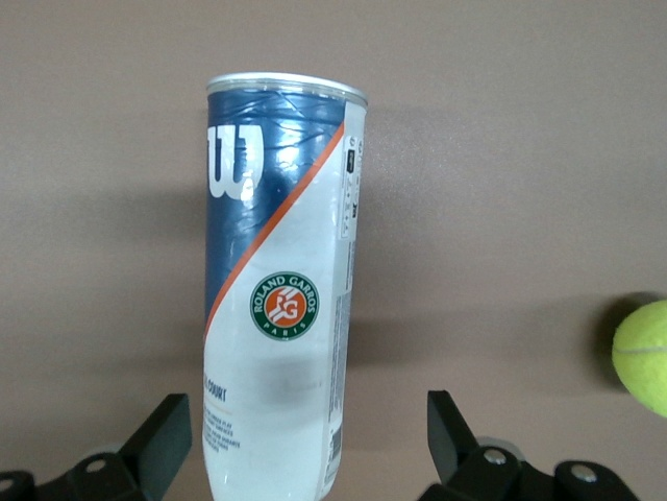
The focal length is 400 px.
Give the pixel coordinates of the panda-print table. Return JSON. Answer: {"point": null}
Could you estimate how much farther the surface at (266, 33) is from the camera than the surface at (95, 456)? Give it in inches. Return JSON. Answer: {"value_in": 4.6}
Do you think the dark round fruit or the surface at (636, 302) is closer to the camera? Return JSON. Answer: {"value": null}
